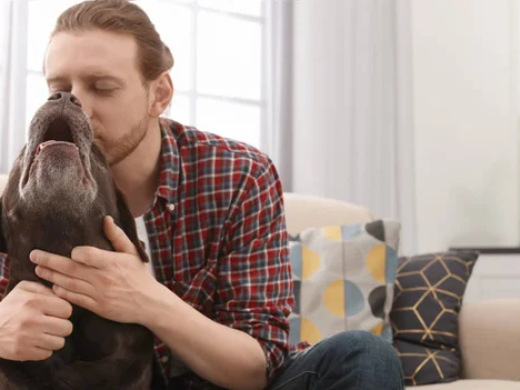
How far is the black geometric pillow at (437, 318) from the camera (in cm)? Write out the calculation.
Edge pixels: (438, 252), (419, 385)
Physical span ≈ 38.8 cm
Apparent span = √((438 − 419)² + (385 − 252)²) = 134 px
Focal length ≈ 730 px
Depth = focal length × physical span ÷ apparent span = 730 × 38.8 ÷ 134 = 211.4 cm
